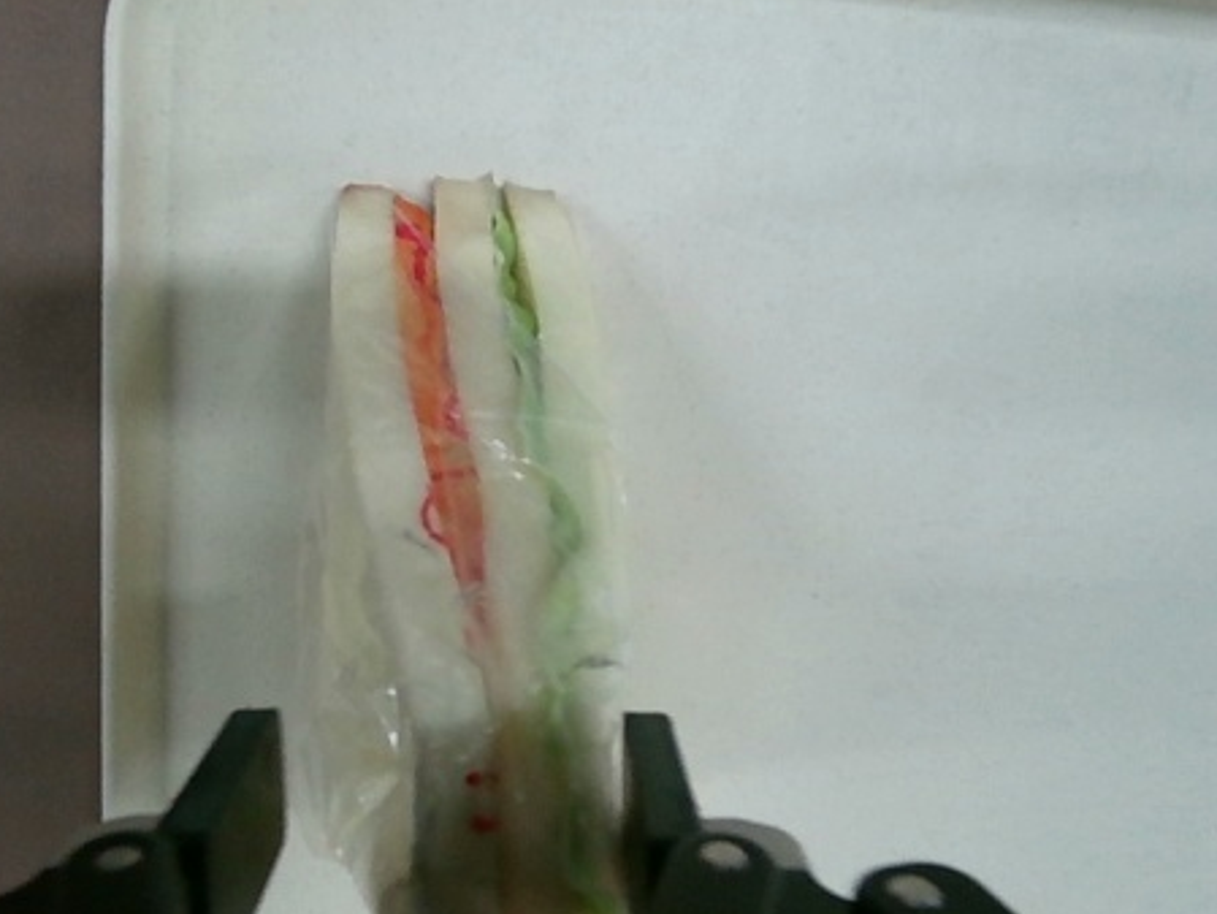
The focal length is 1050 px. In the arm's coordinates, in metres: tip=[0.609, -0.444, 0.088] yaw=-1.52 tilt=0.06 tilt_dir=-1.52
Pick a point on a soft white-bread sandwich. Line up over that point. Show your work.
Soft white-bread sandwich: pixel (472, 654)
Spot straight below the gripper: (455, 757)
Gap right in the picture ≈ 0.003 m
Gap up in the picture ≈ 0.021 m
Picture right, in the arm's axes = (cos(yaw), sin(yaw)) = (cos(-1.52), sin(-1.52)) = (0.051, -0.999)
Picture up, in the arm's axes = (-sin(yaw), cos(yaw)) = (0.999, 0.051)
Move = gap right · picture right + gap up · picture up = 0.003 · (0.051, -0.999) + 0.021 · (0.999, 0.051) = (0.021, -0.002) m
New position = tip + move = (0.609, -0.444) + (0.021, -0.002) = (0.630, -0.446) m
Length of the move = √(0.021² + (-0.002)²) = 0.021 m
Lined up before the move (within 0.02 m)? 0.021 ≥ 0.02, so no
